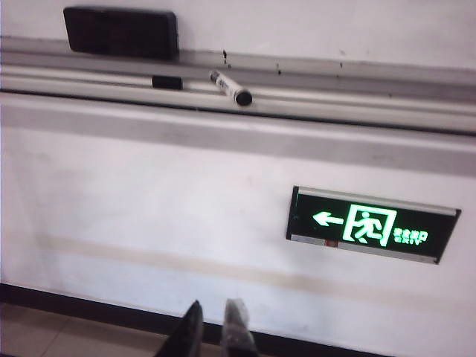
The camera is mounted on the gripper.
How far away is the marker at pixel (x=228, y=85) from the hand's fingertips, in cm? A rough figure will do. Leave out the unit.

28

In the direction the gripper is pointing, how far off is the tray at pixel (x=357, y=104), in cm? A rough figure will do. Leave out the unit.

30

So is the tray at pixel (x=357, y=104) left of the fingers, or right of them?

right

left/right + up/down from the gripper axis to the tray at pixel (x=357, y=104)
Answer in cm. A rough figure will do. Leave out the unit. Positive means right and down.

[13, 4]

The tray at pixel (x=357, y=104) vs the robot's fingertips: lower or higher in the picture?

higher

